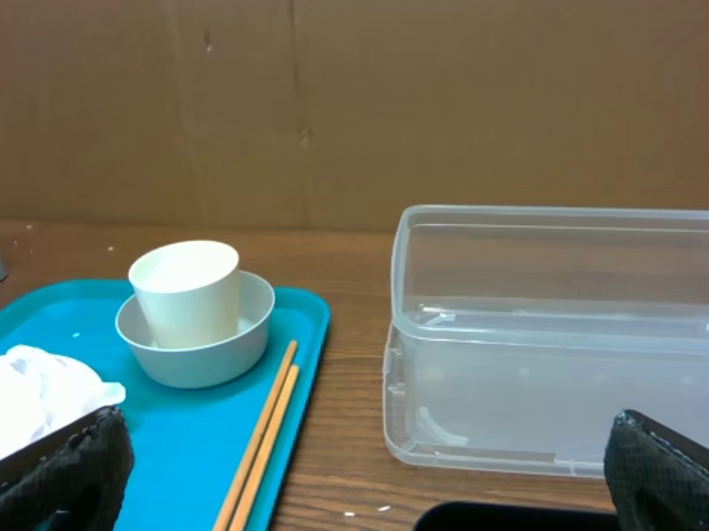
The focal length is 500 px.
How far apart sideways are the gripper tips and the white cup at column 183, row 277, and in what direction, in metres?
With respect to the gripper tips, the lateral displacement of the white cup at column 183, row 277 is 0.129 meters left.
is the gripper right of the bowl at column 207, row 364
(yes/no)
yes
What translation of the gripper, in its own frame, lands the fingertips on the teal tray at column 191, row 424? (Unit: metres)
In the tool frame, the offset from the fingertips to the teal tray at column 191, row 424 is 0.122 meters left, 0.179 meters down and 0.189 meters forward.
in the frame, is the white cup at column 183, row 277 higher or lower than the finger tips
In the frame, the white cup at column 183, row 277 appears higher than the finger tips.
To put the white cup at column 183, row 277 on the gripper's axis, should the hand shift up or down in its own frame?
In the end effector's frame, the vertical direction toward the white cup at column 183, row 277 is down.
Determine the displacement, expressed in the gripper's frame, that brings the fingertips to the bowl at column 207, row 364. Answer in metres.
The TCP reaches the bowl at column 207, row 364 after a tool-frame translation of 0.112 meters left, 0.146 meters down and 0.213 meters forward.
